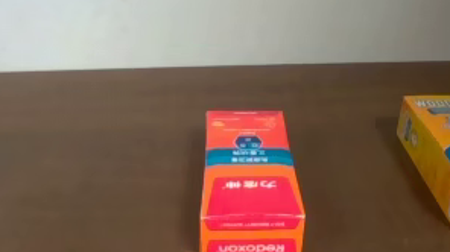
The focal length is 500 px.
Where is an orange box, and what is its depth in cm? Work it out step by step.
Position in the image: (251, 213)
Opposite edges: (204, 184), (297, 184)
Size in the image = 297 - 204 = 93 px
Real size ~ 6.5 cm
Depth = focal length * real size / size in the image = 500 * 6.5 / 93 = 34.9 cm
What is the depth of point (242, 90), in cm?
57.2
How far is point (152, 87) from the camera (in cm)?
58.2
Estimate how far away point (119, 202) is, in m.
0.39
